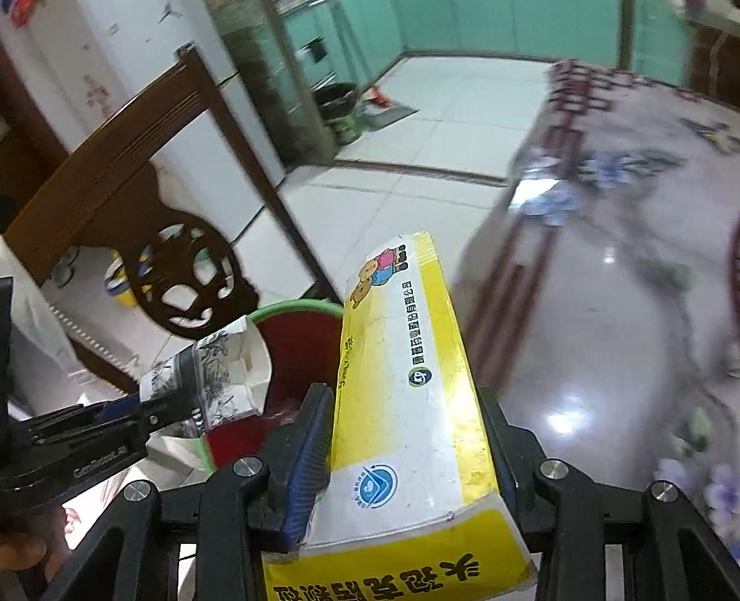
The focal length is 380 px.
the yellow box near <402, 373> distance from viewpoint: 106 millimetres.
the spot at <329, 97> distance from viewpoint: 1777 millimetres.
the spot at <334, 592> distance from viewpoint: 70 millimetres.
